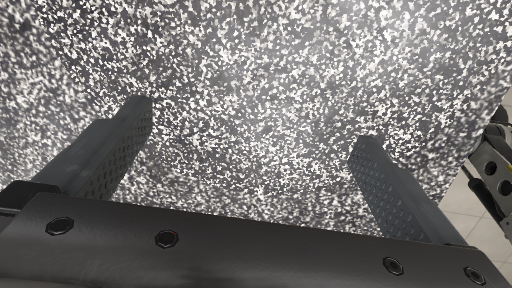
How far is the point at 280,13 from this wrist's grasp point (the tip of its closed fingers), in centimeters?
28.3

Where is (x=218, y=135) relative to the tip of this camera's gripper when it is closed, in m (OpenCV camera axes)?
(-0.064, -0.008, 0.319)

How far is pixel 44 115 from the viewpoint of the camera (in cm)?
47.2

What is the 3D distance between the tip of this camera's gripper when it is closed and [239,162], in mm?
346

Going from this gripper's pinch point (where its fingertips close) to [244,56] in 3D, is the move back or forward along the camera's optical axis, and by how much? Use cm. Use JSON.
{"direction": "forward", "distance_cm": 25.4}

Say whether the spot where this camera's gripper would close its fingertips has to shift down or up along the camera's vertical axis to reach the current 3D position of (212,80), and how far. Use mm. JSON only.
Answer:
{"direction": "up", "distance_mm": 91}

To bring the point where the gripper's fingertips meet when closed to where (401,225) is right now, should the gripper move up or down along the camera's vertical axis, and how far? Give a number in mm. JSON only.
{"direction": "down", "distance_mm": 38}

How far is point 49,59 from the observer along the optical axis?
0.425 m

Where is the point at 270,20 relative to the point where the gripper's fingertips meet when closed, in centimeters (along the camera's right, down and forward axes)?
(1.9, -16.3, 22.9)

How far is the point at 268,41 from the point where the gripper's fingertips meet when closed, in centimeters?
28.0

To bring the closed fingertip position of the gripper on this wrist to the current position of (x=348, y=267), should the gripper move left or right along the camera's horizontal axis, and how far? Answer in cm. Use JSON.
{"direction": "right", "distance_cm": 2.0}

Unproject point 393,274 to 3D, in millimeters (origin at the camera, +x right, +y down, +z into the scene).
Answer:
(30, 29, 61)

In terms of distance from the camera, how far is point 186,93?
1.440 ft

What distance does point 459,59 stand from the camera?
39.2 cm

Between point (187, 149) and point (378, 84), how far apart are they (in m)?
0.327

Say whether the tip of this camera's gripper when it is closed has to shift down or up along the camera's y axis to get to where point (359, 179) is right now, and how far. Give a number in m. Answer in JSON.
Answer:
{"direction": "down", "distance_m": 0.025}

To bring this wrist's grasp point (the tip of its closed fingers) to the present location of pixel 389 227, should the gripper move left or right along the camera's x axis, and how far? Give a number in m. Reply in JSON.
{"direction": "right", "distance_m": 0.054}

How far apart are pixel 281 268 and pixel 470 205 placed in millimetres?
1801

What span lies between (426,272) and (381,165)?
0.070m

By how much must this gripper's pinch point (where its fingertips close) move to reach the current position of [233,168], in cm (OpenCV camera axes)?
(-4.1, 5.1, 35.0)
